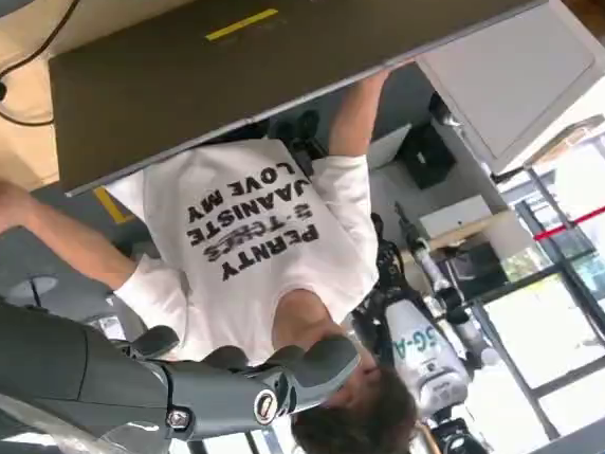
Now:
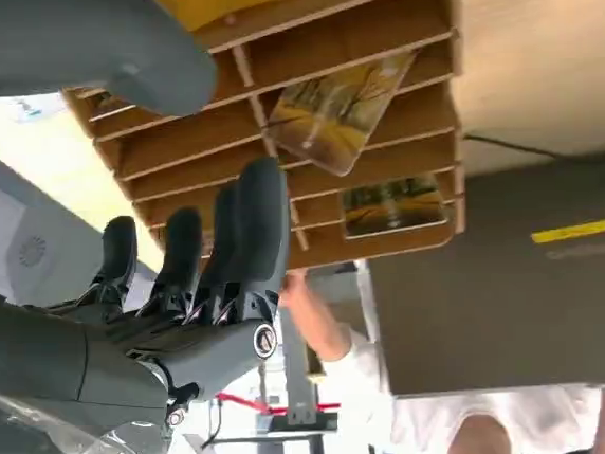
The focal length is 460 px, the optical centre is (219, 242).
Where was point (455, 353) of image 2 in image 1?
[128, 137]
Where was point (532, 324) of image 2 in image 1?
[201, 93]
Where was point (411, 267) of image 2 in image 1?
[93, 88]
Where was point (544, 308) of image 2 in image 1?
[212, 80]
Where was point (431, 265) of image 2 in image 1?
[112, 81]
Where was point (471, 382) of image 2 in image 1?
[142, 153]
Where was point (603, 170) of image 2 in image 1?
out of view
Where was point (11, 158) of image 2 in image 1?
out of view
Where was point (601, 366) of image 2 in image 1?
[257, 103]
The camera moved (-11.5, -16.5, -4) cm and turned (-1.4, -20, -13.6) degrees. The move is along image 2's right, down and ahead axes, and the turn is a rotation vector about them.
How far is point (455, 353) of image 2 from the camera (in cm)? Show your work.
Match in image 1: (128, 137)
Lens distortion: small
Without the rotation = (128, 137) rotated by (1.4, 20, 13.6) degrees = (318, 125)
Parallax in y = 125 - 353 = -228 px
Pixels from centre = 125 - 242 = -117 px
Depth = (focal length * move down - pixels from centre * move ahead) / parallax = (460 * (-16.5) - (-117) * (-4)) / (-228) = (-7590 - 468) / (-228) = -8058 / (-228) = 35.3 cm
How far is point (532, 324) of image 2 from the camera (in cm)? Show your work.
Match in image 1: (201, 93)
Lens distortion: small
Without the rotation = (201, 93) rotated by (1.4, 20, 13.6) degrees = (406, 91)
Parallax in y = 91 - 324 = -233 px
Pixels from centre = 91 - 242 = -151 px
Depth = (focal length * move down - pixels from centre * move ahead) / parallax = (460 * (-16.5) - (-151) * (-4)) / (-233) = (-7590 - 604) / (-233) = -8194 / (-233) = 35.2 cm
